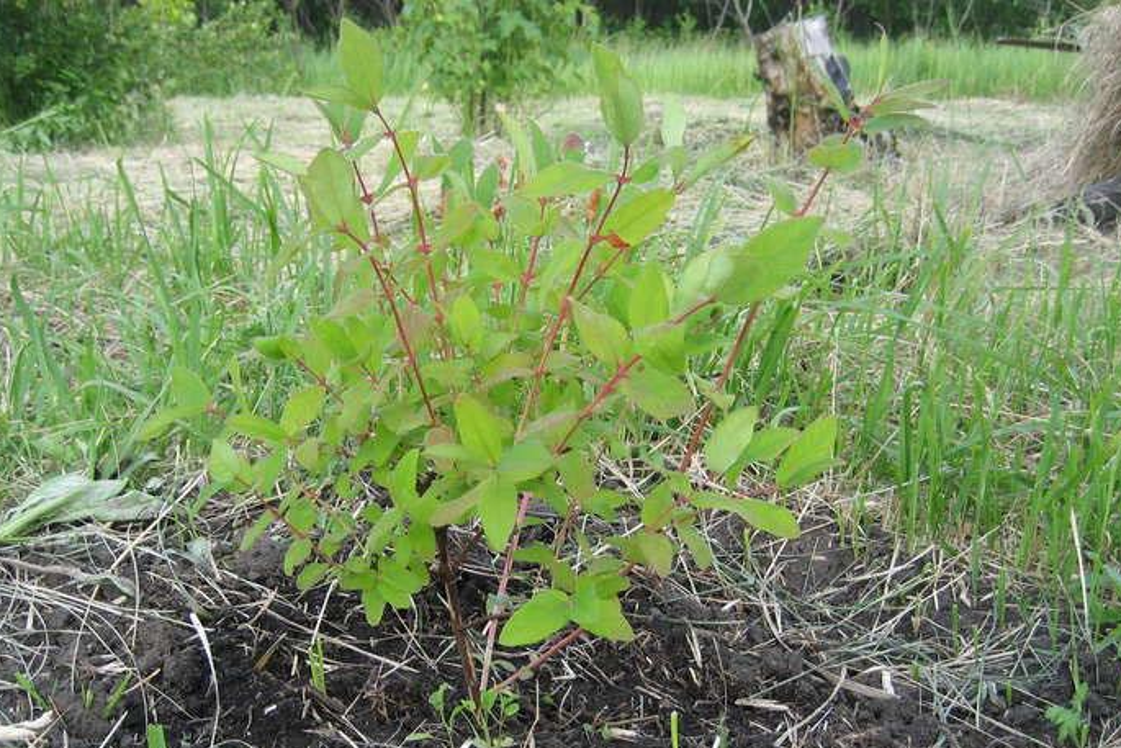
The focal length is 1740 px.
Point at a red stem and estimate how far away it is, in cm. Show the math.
Position in the image: (573, 288)
Edge pixels: (517, 429), (629, 148)
Size in pixels = √((629 − 517)² + (429 − 148)²) = 302 px
Real size ≈ 19.4 cm
Distance = focal length × real size ÷ size in pixels = 1740 × 19.4 ÷ 302 = 111.8 cm
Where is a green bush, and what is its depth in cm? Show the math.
Position in the image: (519, 375)
Edge pixels: (251, 532), (912, 107)
Size in pixels = √((912 − 251)² + (532 − 107)²) = 786 px
Real size ≈ 53.6 cm
Distance = focal length × real size ÷ size in pixels = 1740 × 53.6 ÷ 786 = 118.7 cm
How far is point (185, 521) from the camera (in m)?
1.47
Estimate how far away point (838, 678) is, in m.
1.36
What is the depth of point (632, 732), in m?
1.30
